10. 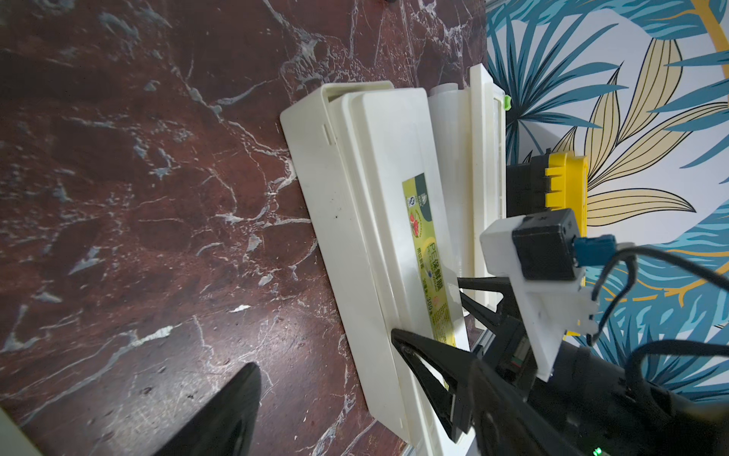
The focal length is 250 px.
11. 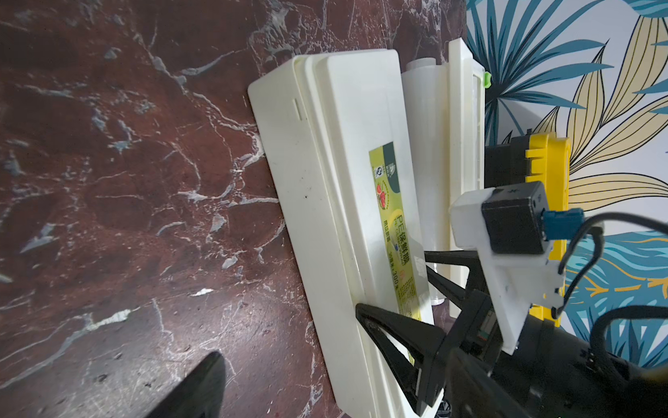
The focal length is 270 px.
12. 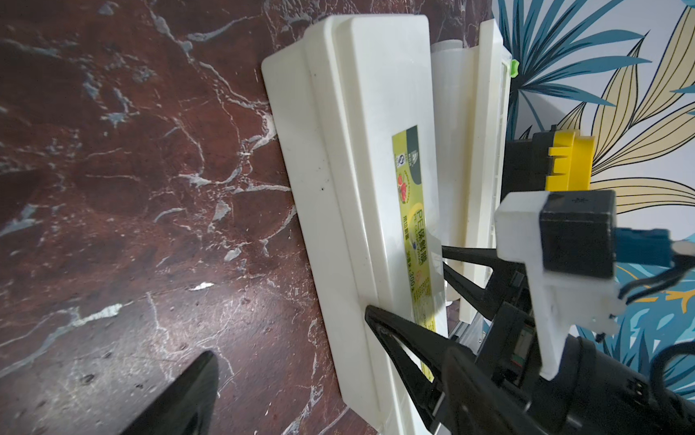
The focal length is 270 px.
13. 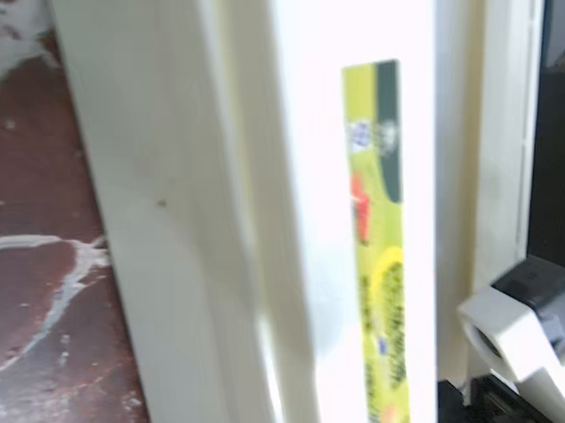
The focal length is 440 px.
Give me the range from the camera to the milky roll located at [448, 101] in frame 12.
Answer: 337 mm
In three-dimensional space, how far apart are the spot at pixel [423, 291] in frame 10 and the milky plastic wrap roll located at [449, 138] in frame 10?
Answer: 226 mm
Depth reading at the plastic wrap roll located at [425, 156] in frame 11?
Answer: 366 mm
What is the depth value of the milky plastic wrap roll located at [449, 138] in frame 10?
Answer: 356 mm
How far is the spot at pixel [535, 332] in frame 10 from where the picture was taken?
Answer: 153 mm
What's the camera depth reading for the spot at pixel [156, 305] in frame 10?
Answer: 164 mm
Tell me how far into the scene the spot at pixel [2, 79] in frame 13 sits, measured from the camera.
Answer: 134 mm
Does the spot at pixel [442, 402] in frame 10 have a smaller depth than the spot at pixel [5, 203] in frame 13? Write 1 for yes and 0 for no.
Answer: 0
